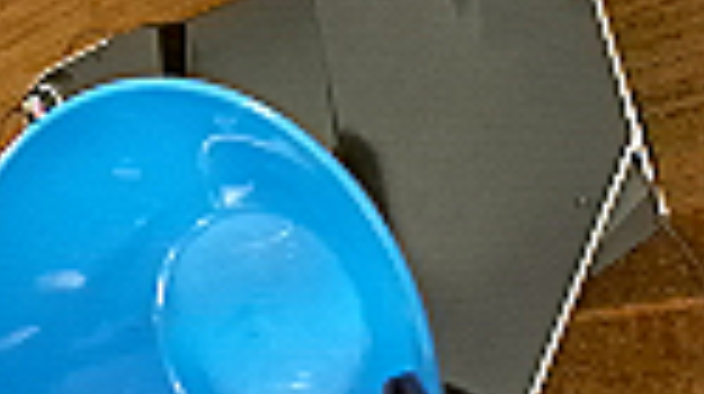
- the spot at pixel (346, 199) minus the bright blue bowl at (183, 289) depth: -53mm
